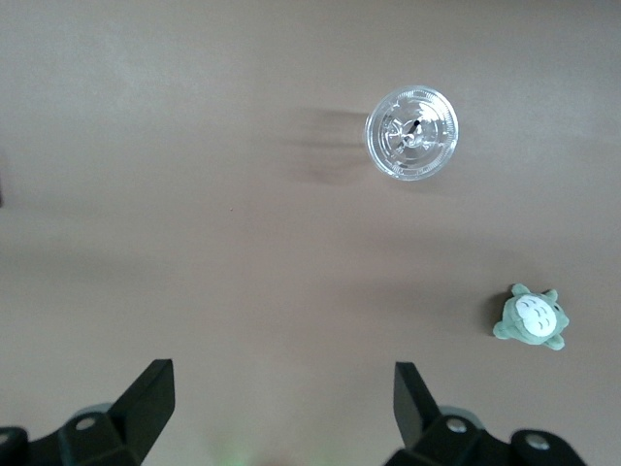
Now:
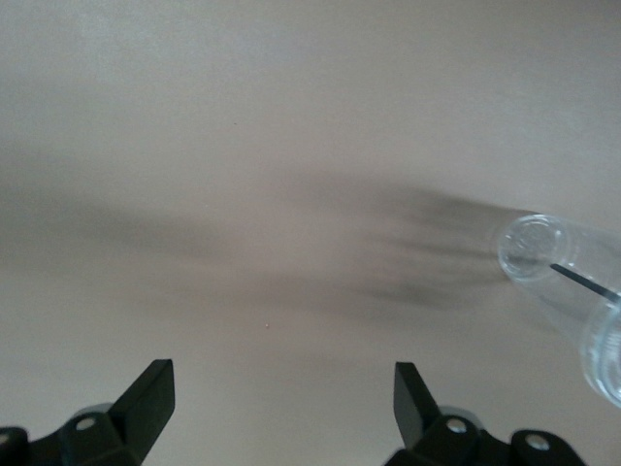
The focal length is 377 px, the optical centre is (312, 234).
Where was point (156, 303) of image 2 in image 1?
[164, 201]
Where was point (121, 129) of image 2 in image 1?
[134, 96]
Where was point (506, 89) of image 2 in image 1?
[344, 44]
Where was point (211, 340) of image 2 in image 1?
[199, 223]
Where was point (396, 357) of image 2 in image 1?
[317, 222]
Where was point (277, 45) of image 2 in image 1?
[213, 38]
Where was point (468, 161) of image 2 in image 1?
[332, 88]
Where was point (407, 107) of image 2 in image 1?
[290, 62]
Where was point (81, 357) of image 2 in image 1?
[123, 245]
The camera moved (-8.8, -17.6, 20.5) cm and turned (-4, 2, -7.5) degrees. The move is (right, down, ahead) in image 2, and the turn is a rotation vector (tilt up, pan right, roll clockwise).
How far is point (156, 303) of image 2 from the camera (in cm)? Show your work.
In image 1: (164, 201)
Lens distortion: small
Corrected for the turn = (164, 201) rotated by (4, -2, 7.5) degrees = (154, 153)
Parallax in y = 153 - 303 = -150 px
Pixels from centre = 153 - 234 = -81 px
Depth = (focal length * move down - pixels from centre * move ahead) / parallax = (377 * (-17.6) - (-81) * 20.5) / (-150) = (-6635.2 - (-1660.5)) / (-150) = -4974.7 / (-150) = 33.2 cm
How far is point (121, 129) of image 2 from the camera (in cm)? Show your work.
In image 1: (134, 96)
Lens distortion: small
Corrected for the turn = (134, 96) rotated by (4, -2, 7.5) degrees = (134, 38)
Parallax in y = 38 - 129 = -91 px
Pixels from centre = 38 - 234 = -196 px
Depth = (focal length * move down - pixels from centre * move ahead) / parallax = (377 * (-17.6) - (-196) * 20.5) / (-91) = (-6635.2 - (-4018)) / (-91) = -2617.2 / (-91) = 28.8 cm
